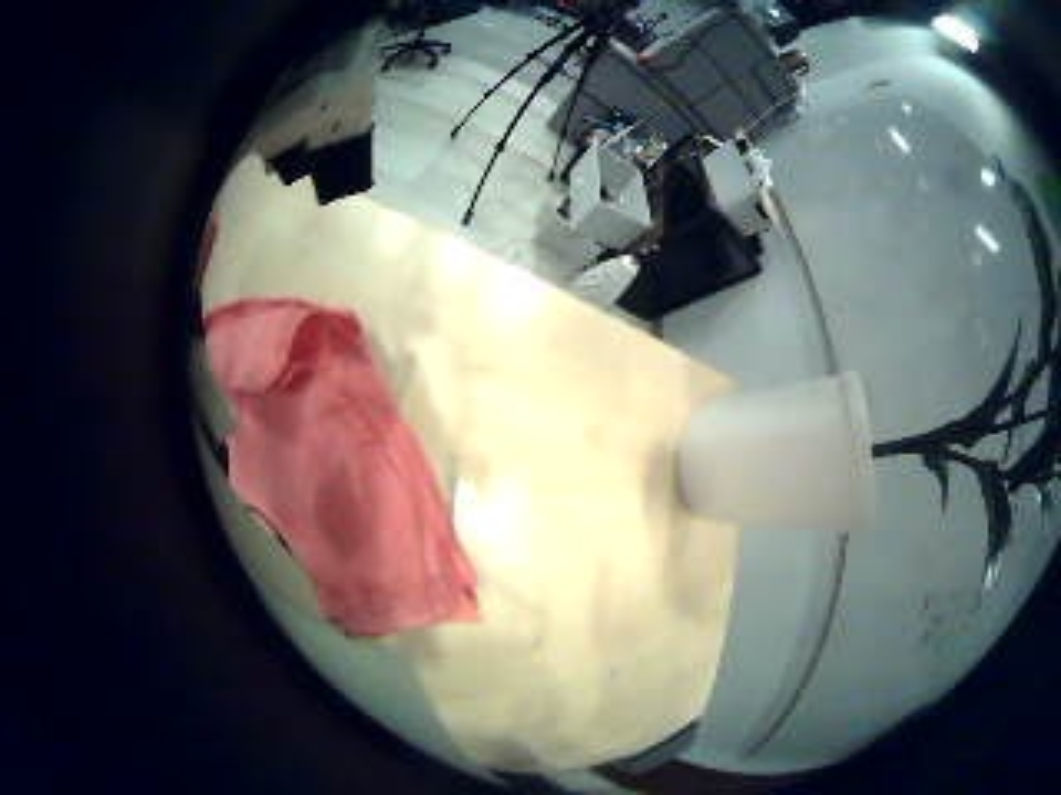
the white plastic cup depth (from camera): 19.0 cm
